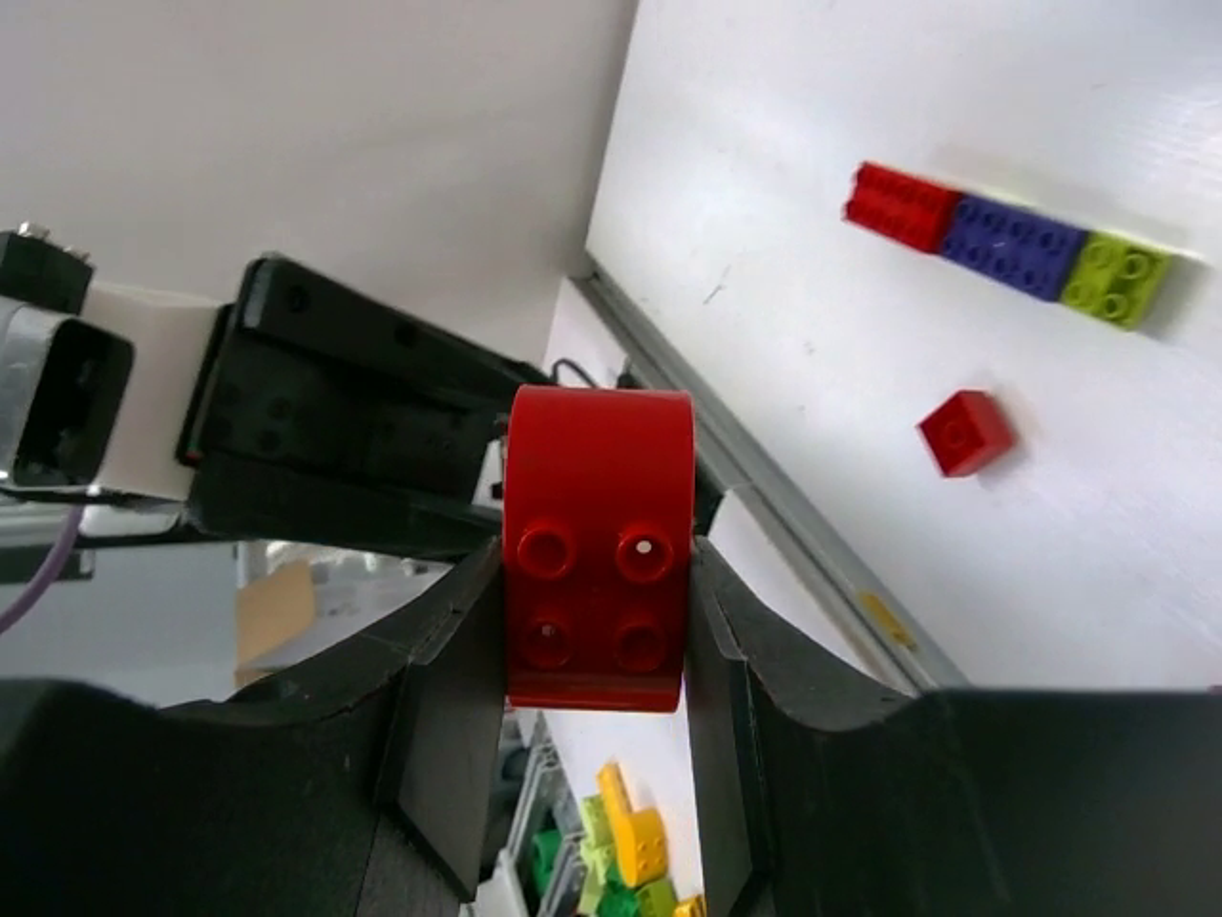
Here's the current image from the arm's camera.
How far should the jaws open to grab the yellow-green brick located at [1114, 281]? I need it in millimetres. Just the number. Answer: 31
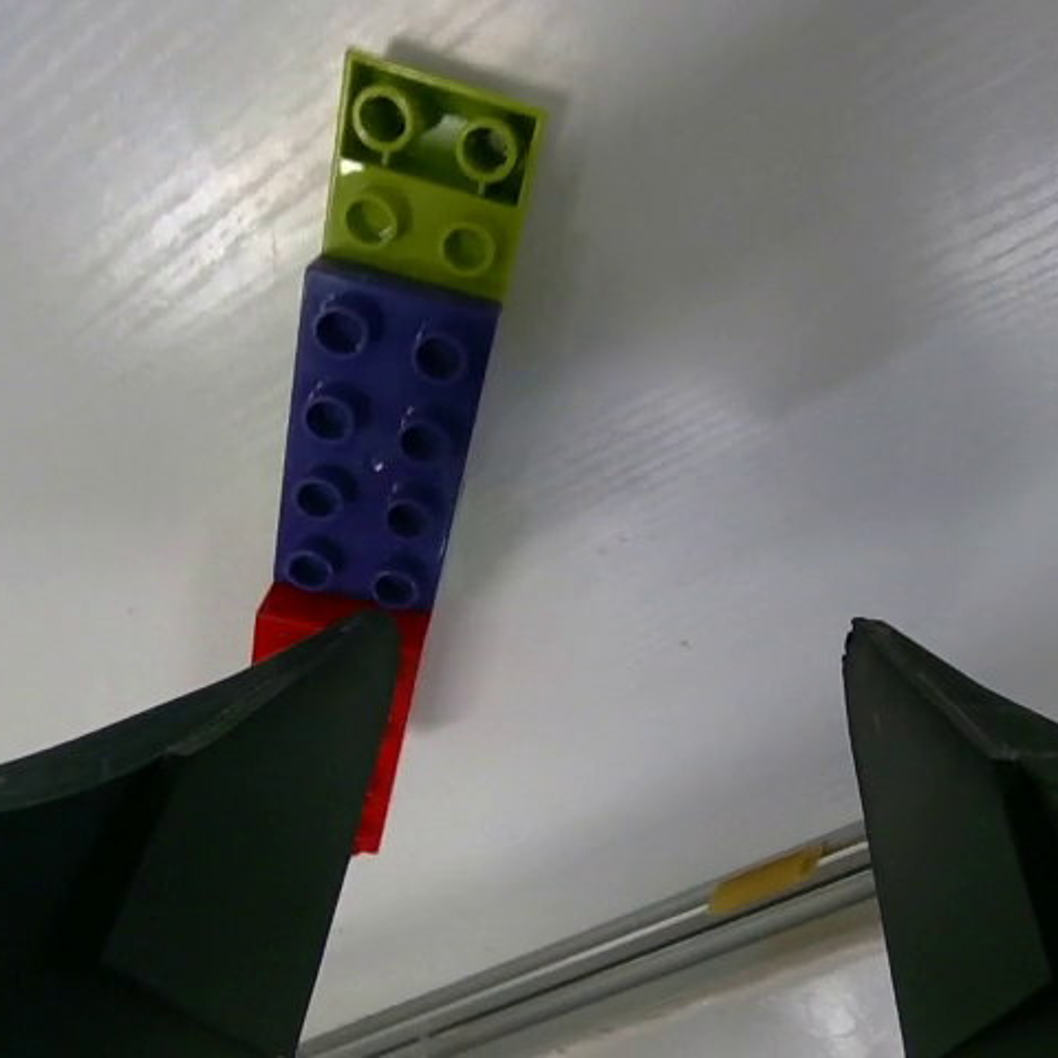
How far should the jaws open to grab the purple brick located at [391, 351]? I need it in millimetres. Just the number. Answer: 31
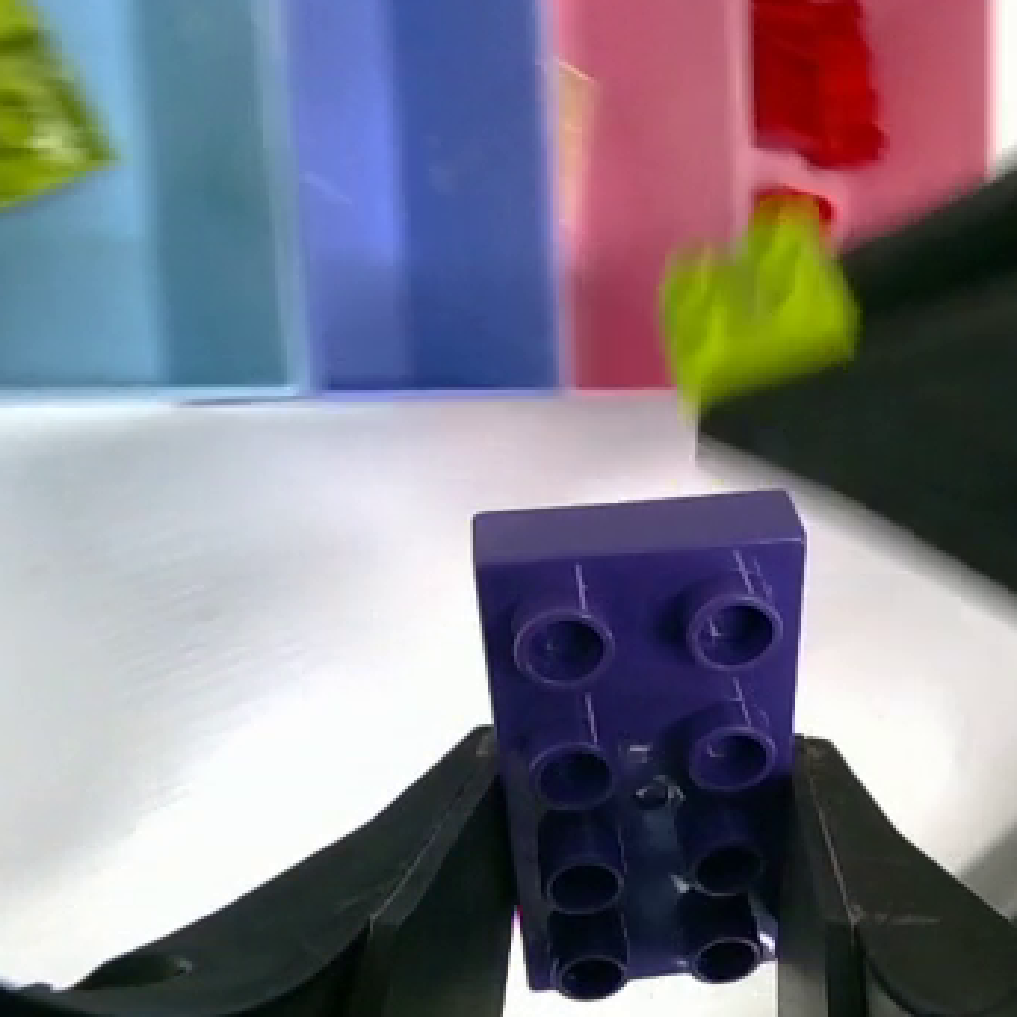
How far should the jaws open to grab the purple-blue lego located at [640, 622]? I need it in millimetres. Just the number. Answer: 30
